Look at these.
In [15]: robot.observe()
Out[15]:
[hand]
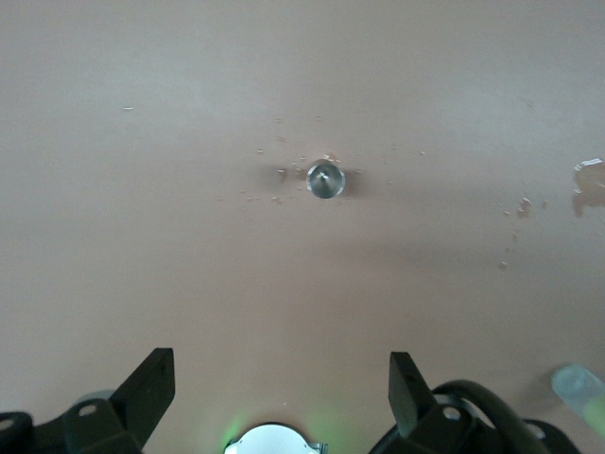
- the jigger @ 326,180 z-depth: 489 mm
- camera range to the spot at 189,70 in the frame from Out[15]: 550 mm
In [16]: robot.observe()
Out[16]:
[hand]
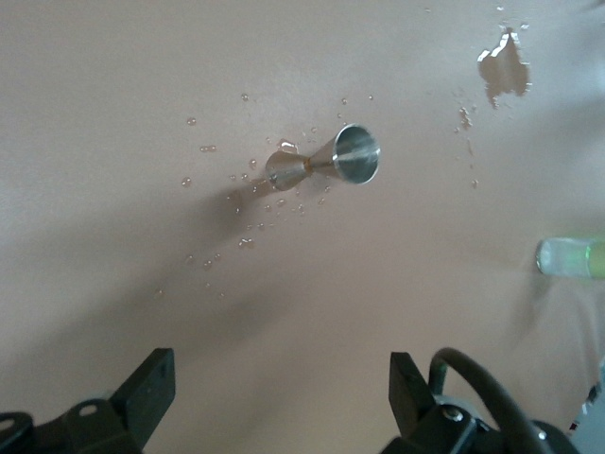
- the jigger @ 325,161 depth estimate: 304 mm
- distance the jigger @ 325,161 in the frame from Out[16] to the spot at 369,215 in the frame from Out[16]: 168 mm
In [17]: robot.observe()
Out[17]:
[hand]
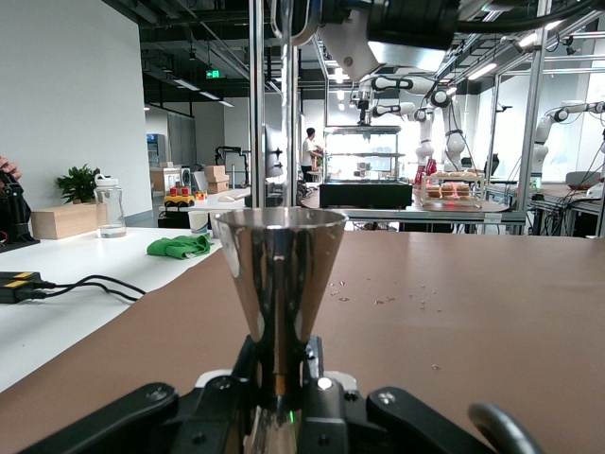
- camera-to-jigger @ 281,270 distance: 116 mm
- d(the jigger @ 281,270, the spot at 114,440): 64 mm
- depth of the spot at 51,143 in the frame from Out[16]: 271 mm
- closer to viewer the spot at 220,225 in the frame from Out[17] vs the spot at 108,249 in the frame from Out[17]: the spot at 220,225 in the frame from Out[17]
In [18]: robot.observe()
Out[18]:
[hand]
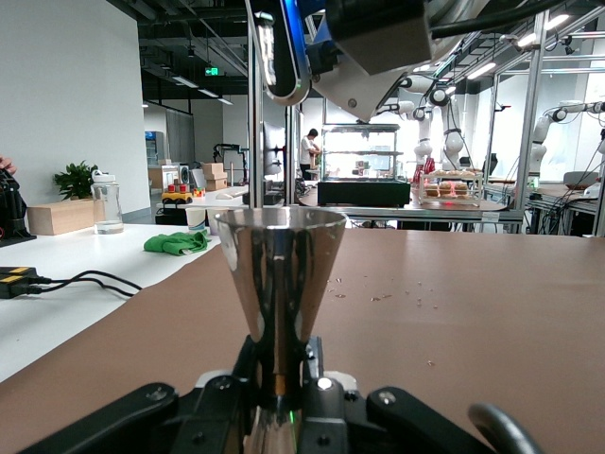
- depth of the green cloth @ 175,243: 988 mm
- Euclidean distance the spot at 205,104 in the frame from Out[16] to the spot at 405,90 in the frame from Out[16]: 284 mm
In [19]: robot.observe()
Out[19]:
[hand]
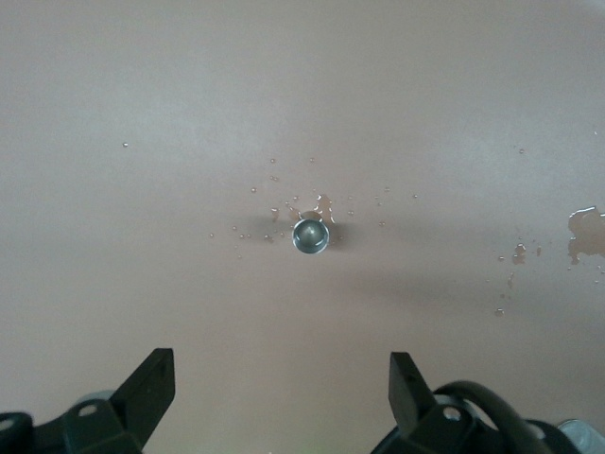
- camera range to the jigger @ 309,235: 484 mm
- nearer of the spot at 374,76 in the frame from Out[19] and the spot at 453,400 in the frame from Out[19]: the spot at 453,400 in the frame from Out[19]
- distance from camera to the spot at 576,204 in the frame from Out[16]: 818 mm
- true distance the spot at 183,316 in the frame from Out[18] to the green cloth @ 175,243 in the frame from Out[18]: 460 mm
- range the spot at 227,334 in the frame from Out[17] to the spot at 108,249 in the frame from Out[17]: 722 mm
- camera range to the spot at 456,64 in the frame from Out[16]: 560 mm
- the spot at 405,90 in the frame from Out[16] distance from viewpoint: 493 mm
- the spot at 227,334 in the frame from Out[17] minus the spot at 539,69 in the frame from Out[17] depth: -1178 mm
